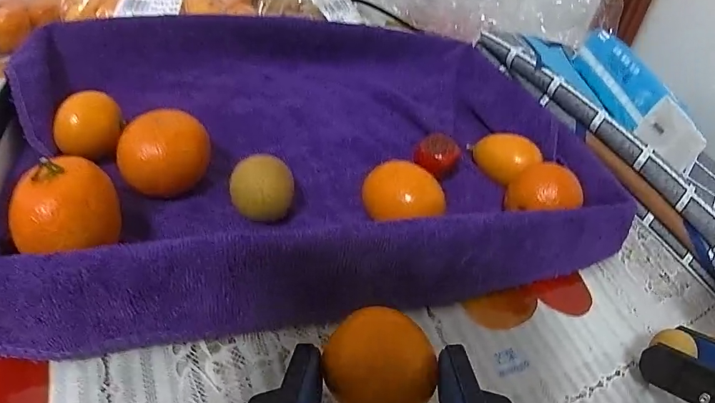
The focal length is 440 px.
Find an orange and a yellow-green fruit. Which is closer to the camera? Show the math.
Orange: at (380, 363), depth ≈ 10.8 cm
Yellow-green fruit: at (261, 185), depth ≈ 16.4 cm
Compare the depths: 10.8 < 16.4
Closer: orange
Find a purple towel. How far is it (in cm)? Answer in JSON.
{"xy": [336, 102], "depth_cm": 26.2}
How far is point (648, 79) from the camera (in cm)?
31.3
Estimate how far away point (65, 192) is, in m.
0.11
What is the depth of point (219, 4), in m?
0.28
